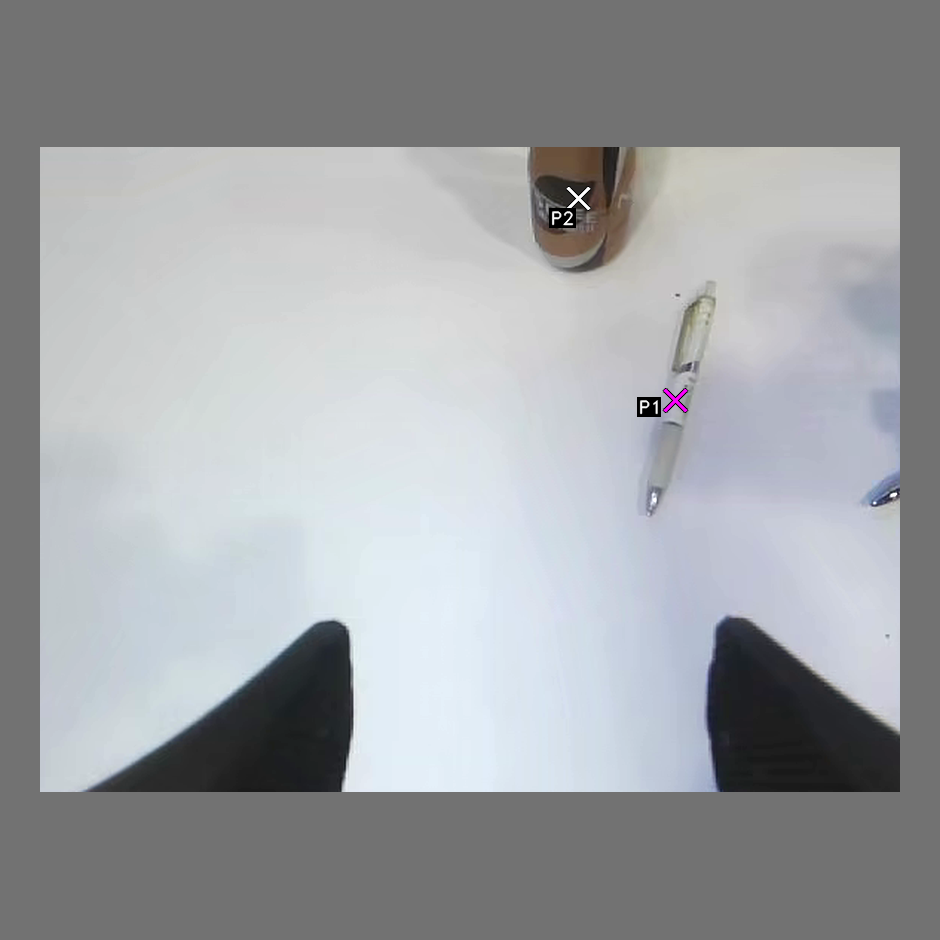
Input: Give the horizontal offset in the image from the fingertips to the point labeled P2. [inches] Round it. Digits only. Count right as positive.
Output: +1
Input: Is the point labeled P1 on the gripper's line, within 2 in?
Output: No
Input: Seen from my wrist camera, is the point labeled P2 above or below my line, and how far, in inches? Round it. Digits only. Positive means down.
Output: -3
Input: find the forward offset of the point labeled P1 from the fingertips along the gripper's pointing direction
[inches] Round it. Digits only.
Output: 12
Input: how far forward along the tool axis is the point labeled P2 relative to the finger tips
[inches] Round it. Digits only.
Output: 12
